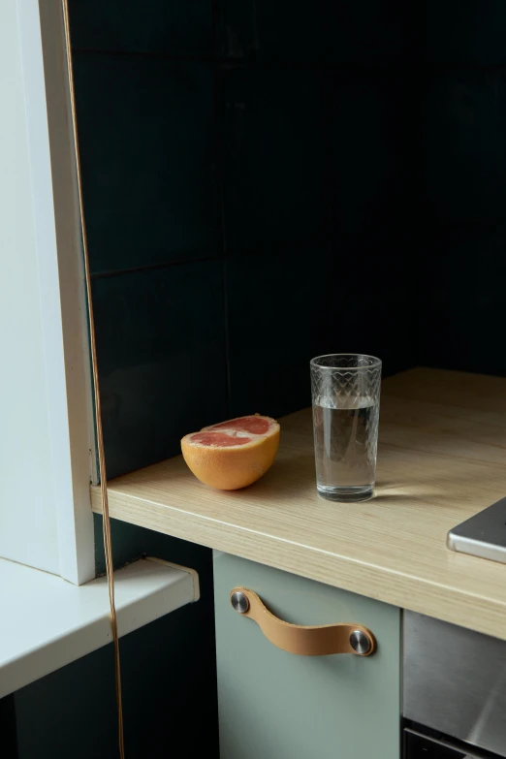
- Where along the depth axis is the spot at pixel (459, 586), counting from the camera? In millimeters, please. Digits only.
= 1271
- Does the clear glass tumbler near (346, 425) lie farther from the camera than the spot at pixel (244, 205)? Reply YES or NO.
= NO
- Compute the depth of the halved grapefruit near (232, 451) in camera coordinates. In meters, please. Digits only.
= 1.460
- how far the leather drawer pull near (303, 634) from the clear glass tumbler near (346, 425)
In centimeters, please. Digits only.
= 20.7
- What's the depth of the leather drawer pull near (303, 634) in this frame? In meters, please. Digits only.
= 1.394
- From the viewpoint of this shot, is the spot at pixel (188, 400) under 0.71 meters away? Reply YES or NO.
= NO
